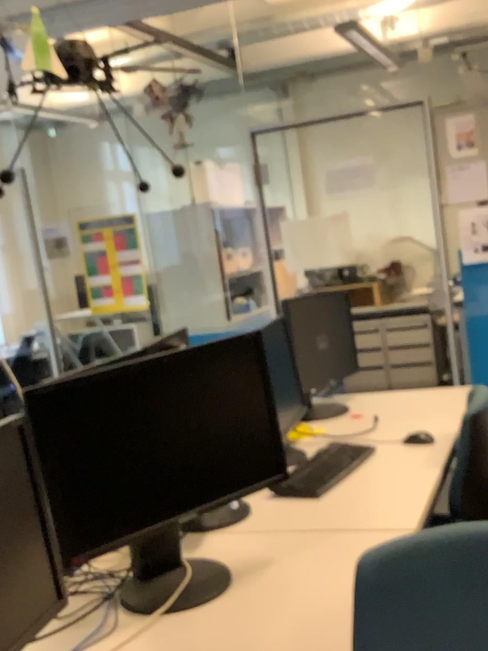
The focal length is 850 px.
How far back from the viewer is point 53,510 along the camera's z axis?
163 centimetres

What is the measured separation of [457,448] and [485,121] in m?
2.56

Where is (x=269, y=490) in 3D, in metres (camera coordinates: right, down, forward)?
(0.07, 0.47, 2.37)

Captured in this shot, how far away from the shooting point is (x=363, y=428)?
2.92 metres

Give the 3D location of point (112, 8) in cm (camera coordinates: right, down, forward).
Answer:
(-73, -177, 480)

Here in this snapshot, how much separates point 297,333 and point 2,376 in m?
1.22

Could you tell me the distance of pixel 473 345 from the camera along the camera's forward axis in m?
4.71

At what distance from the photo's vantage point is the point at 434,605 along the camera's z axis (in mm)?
1332

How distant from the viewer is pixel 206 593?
5.93ft

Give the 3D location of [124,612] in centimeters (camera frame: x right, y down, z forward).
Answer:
(-25, 60, 177)

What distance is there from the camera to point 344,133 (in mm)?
4728

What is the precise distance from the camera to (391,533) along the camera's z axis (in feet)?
6.60

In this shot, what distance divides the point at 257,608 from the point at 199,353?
55cm

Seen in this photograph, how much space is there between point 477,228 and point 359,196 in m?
0.67

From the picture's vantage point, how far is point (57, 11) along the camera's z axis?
4626 millimetres

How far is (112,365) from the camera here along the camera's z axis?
1.79 meters
